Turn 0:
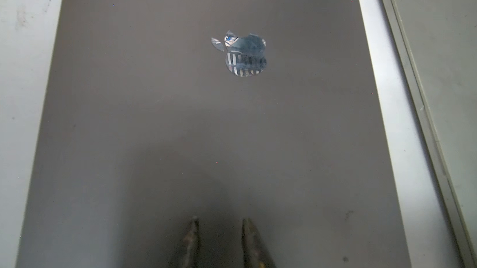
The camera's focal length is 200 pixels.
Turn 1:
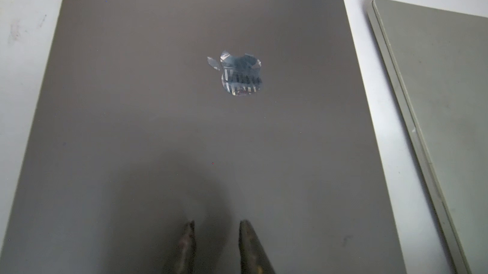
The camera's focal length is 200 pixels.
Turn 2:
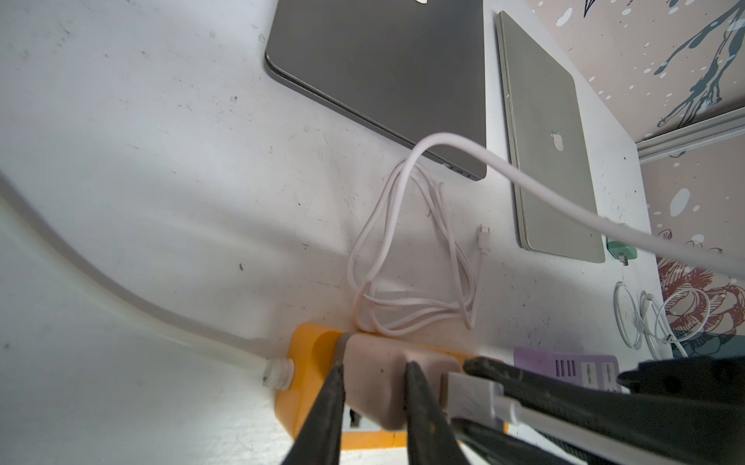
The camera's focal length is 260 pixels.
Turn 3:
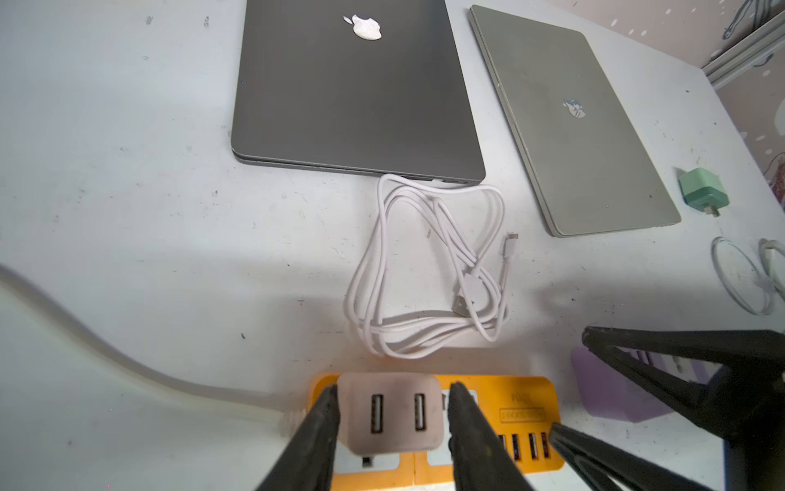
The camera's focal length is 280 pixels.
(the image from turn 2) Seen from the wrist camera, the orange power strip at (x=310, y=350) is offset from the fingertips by 1.2 inches left.
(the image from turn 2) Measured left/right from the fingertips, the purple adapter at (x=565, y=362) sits 7.0 inches right.
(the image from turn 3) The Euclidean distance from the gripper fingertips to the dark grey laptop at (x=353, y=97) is 8.6 inches.
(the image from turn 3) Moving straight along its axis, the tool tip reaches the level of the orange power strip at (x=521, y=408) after 1.8 inches.
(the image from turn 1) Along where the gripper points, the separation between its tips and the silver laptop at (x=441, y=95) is 4.3 inches.
